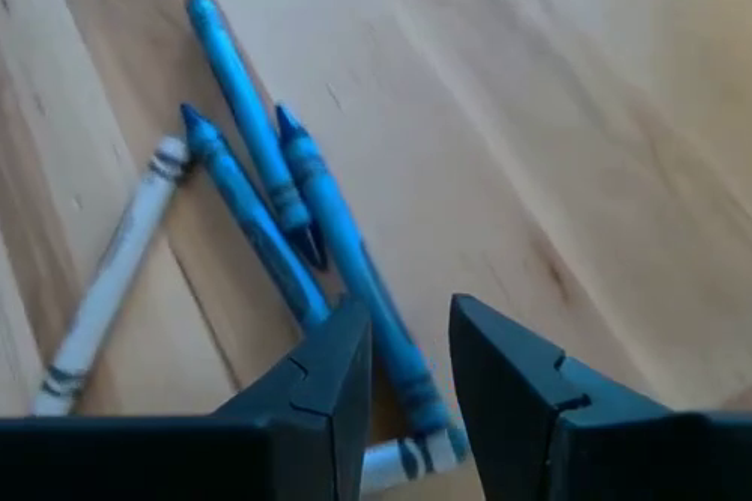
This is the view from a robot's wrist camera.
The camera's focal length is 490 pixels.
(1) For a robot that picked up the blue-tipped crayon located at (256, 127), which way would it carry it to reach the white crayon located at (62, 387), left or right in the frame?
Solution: left
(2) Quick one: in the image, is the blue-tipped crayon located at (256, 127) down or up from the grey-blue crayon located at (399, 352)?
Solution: up
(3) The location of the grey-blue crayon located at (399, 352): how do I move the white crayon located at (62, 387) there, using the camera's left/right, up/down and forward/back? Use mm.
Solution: 83 millimeters to the right / 10 millimeters up / 6 millimeters back
